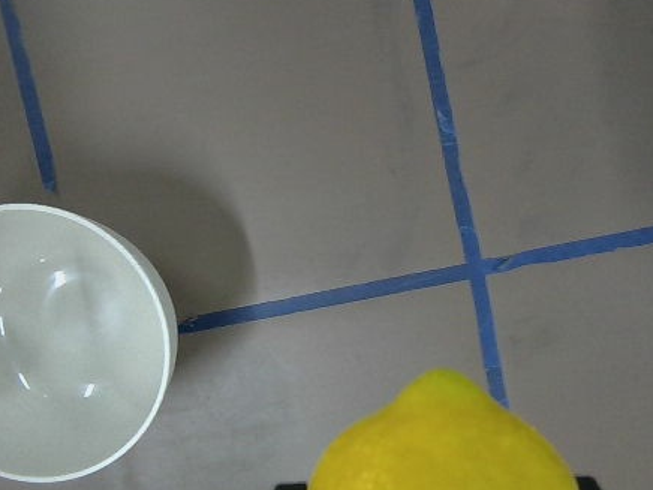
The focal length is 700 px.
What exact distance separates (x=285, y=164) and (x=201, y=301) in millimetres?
100

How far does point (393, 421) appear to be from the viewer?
149 millimetres

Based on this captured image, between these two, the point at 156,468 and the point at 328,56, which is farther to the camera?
the point at 156,468

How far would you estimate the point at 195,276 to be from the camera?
438 millimetres

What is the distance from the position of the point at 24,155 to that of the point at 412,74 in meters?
0.242

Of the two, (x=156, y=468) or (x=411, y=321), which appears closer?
(x=411, y=321)

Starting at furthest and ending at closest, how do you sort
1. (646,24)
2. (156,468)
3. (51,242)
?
(156,468)
(51,242)
(646,24)

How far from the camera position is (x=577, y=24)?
39.6 cm

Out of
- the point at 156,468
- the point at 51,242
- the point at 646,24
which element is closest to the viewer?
the point at 646,24

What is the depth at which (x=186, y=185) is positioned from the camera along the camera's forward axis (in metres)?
0.433

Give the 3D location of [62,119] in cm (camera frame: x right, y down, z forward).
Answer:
(-16.0, -7.6, 43.9)

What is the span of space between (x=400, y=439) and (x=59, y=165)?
1.177 feet

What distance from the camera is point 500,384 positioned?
42.0 cm

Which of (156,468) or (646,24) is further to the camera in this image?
(156,468)

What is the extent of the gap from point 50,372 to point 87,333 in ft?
0.108

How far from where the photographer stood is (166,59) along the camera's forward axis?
1.402 feet

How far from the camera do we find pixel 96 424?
41.9 cm

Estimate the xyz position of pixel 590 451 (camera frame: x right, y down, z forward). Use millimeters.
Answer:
(163, 128, 417)

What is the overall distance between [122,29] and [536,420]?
0.345 m

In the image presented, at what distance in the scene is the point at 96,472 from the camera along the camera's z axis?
45.9cm

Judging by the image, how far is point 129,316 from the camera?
1.442 ft

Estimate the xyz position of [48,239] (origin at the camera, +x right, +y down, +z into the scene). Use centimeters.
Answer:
(-16.1, -0.3, 41.9)

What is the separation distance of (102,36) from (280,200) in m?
0.143
